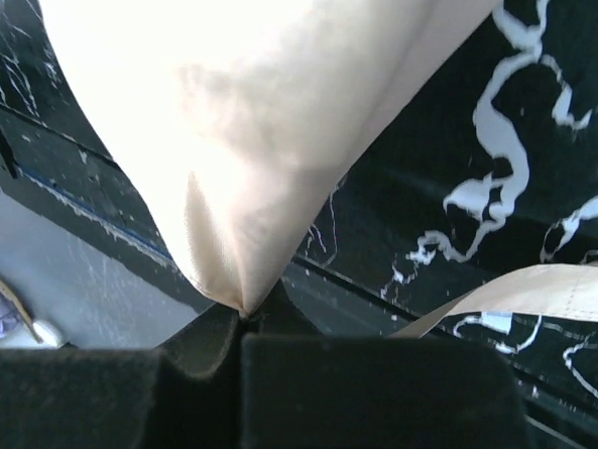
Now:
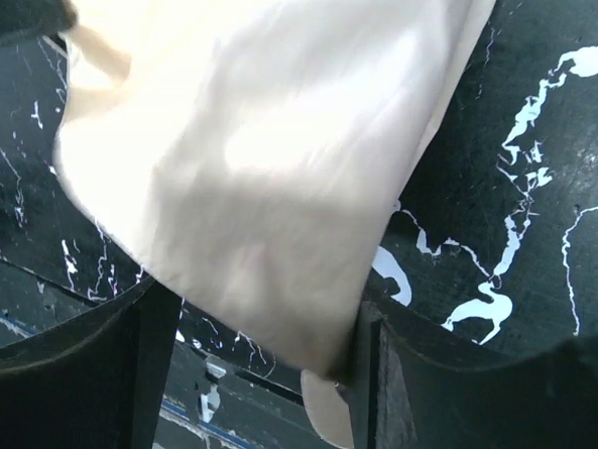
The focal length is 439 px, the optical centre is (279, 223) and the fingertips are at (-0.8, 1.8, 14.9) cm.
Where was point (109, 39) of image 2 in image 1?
out of view
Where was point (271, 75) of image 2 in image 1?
out of view
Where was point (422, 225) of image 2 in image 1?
[568, 80]
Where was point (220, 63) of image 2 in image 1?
out of view
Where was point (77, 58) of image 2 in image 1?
out of view
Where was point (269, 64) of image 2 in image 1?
out of view
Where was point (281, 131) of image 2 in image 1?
out of view
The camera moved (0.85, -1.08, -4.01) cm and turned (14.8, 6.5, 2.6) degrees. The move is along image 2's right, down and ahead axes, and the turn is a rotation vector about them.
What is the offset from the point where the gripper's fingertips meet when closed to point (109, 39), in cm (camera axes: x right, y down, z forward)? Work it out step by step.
Same point in image 1: out of view, so can't triangulate
Estimated depth ≈ 16.6 cm
Right of the camera = (x − centre x) × depth ÷ focal length = (109 − 279) × 16.6 ÷ 439 = -6.4 cm
Down from the camera = (y − centre y) × depth ÷ focal length = (39 − 223) × 16.6 ÷ 439 = -7.0 cm
From the fingertips = (right, down, depth) − fingertips = (-6.4, -7.0, 16.6) − (-0.8, 1.8, 14.9) = (-5.6, -8.8, 1.7) cm
Between the fingers? no
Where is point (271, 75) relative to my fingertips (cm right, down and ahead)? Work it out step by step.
Same point in image 1: out of view, so can't triangulate
Estimated depth ≈ 13.4 cm
Right of the camera = (x − centre x) × depth ÷ focal length = (271 − 279) × 13.4 ÷ 439 = -0.2 cm
Down from the camera = (y − centre y) × depth ÷ focal length = (75 − 223) × 13.4 ÷ 439 = -4.5 cm
From the fingertips = (right, down, depth) − fingertips = (-0.2, -4.5, 13.4) − (-0.8, 1.8, 14.9) = (0.6, -6.3, -1.5) cm
Between the fingers? no
